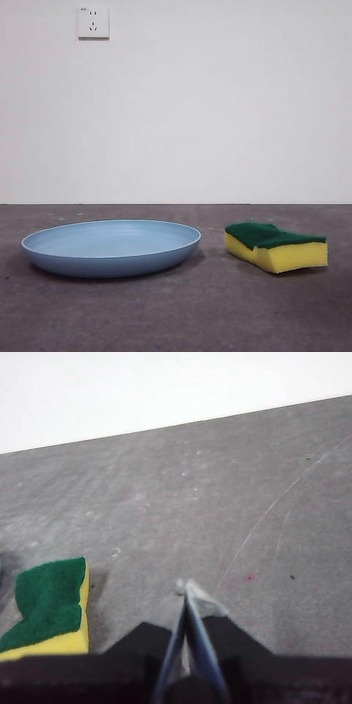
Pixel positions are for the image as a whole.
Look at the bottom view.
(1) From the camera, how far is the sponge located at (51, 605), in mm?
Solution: 284 mm
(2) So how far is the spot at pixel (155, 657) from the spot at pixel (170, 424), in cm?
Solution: 74.5 cm
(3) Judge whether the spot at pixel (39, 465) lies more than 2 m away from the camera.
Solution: no
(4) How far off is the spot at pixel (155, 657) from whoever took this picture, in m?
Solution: 0.073 m
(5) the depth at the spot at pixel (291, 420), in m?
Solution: 0.628 m
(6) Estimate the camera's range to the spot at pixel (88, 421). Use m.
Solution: 0.788 m
